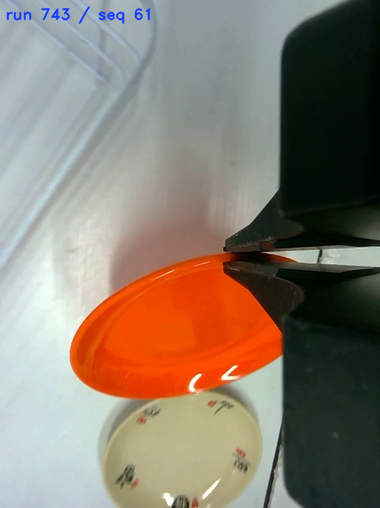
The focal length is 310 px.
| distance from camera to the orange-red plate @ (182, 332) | 20.0 centimeters |
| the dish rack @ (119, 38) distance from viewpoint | 21.4 centimeters |
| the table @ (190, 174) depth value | 24.4 centimeters |
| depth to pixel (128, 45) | 21.6 centimeters |
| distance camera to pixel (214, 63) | 22.8 centimeters |
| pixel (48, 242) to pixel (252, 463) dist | 28.9 centimeters |
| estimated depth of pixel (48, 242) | 23.7 centimeters |
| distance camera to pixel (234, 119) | 24.0 centimeters |
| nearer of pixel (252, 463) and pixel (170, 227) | pixel (170, 227) |
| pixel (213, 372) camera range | 22.8 centimeters |
